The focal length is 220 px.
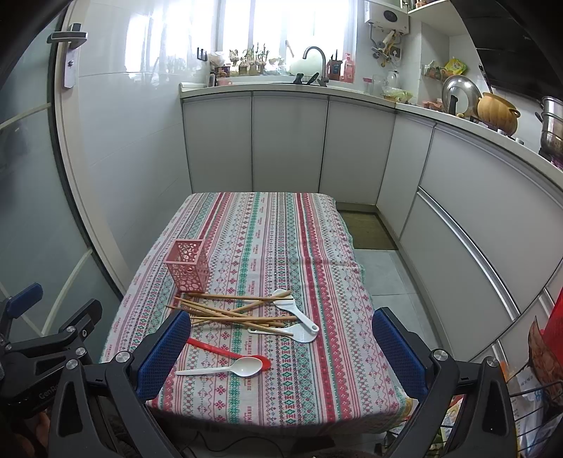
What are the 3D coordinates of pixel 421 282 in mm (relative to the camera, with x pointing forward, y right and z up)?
(836, 628, -155)

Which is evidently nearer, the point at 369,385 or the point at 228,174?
the point at 369,385

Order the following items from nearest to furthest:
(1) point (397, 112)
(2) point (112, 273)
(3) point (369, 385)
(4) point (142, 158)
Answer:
(3) point (369, 385)
(2) point (112, 273)
(4) point (142, 158)
(1) point (397, 112)

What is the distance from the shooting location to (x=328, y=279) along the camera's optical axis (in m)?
0.521

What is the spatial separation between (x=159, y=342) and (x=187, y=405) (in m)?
0.319

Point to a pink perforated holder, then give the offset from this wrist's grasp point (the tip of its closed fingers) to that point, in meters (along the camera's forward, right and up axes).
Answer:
(188, 265), offset (0.277, -0.190, 0.001)

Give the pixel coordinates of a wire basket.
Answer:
(535, 416)

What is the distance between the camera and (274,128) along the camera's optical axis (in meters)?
1.047

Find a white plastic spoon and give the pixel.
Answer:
(229, 368)

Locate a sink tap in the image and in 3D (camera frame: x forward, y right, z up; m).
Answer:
[324,65], at (1.075, 0.286, 1.252)

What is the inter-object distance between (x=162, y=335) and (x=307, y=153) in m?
1.218

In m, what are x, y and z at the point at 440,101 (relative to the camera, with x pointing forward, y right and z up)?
(0.945, 1.096, 1.015)

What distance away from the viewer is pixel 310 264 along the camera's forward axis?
1.832 ft

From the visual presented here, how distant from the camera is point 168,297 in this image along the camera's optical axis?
44.8cm

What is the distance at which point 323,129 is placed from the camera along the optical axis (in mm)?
1047

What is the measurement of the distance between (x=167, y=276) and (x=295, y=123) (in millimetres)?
985

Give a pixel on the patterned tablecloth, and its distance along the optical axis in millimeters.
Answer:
(282, 233), 665 millimeters

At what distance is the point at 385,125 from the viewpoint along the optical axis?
100.3 cm

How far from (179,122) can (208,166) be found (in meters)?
0.328

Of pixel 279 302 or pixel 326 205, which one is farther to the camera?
pixel 326 205

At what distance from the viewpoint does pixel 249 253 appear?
585mm

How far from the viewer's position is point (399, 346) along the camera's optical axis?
79 mm
